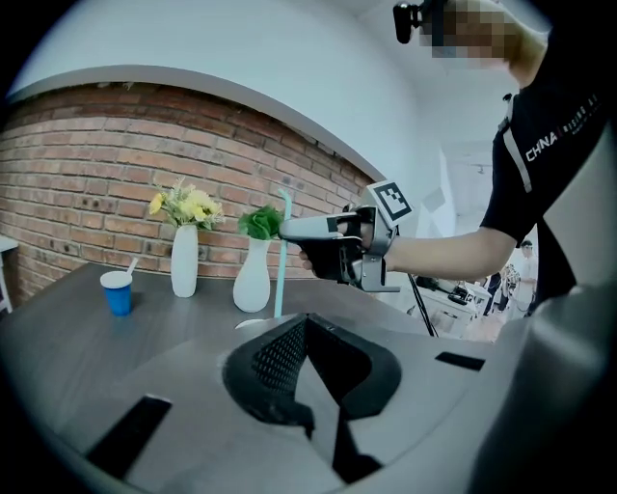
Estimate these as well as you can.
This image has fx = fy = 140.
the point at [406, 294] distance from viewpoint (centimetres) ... 111.0
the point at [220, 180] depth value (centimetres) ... 45.9
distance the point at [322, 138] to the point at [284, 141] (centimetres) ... 16.8
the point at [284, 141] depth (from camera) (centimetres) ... 55.6
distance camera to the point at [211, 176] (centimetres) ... 43.8
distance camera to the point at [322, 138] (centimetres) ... 56.7
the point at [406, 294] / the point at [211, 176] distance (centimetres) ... 154.4
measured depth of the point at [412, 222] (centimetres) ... 115.1
